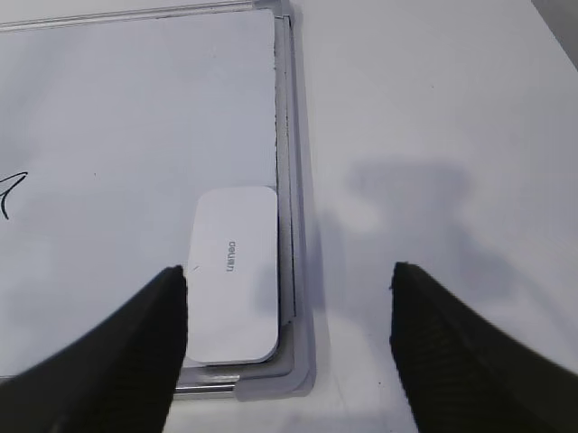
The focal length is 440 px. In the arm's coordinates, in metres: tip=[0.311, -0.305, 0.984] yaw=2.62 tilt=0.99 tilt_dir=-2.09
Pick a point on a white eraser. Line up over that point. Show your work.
White eraser: pixel (231, 268)
Spot straight below the gripper: (283, 402)
Gap right in the picture ≈ -0.035 m
Gap up in the picture ≈ 0.078 m
Picture right, in the arm's axes = (cos(yaw), sin(yaw)) = (cos(2.62), sin(2.62)) = (-0.867, 0.498)
Picture up, in the arm's axes = (-sin(yaw), cos(yaw)) = (-0.498, -0.867)
Move = gap right * picture right + gap up * picture up = -0.035 * (-0.867, 0.498) + 0.078 * (-0.498, -0.867) = (-0.008, -0.085) m
New position = tip + move = (0.311, -0.305) + (-0.008, -0.085) = (0.303, -0.390) m
Length of the move = sqrt((-0.008)^2 + (-0.085)^2) = 0.085 m
Lined up already (within 0.02 m)? 0.085 >= 0.02, so no
